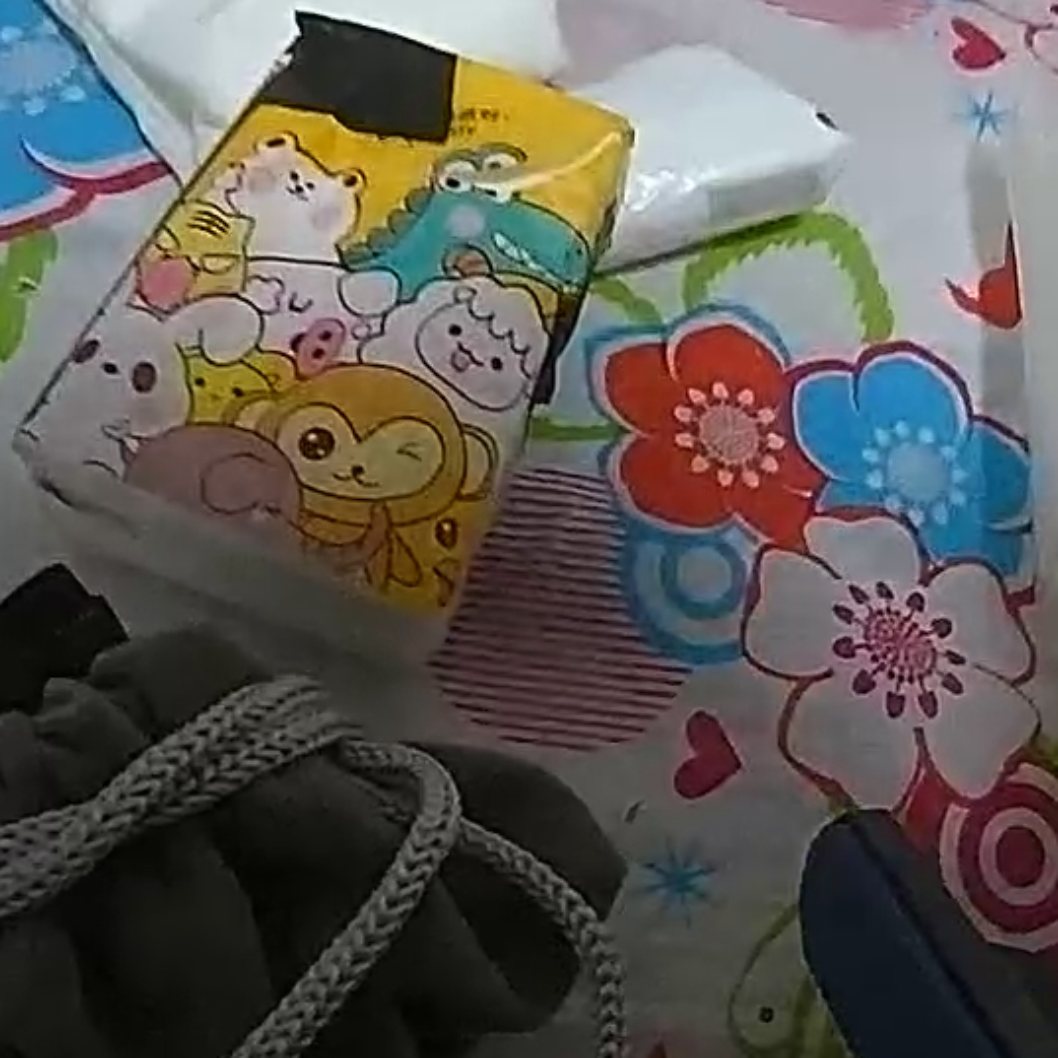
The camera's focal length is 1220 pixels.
Q: If the dark grey drawstring pouch seen at 243,978 had to go to where the yellow cartoon tissue pack seen at 341,381 is, what would the move be in the camera's left/right, up/down and forward/back directions?
A: right 0.7 cm; up 4.9 cm; forward 4.2 cm
Q: The gripper's maximum opening is 8 cm. Is the yellow cartoon tissue pack too wide to go between the fingers? Return a boolean.
A: false
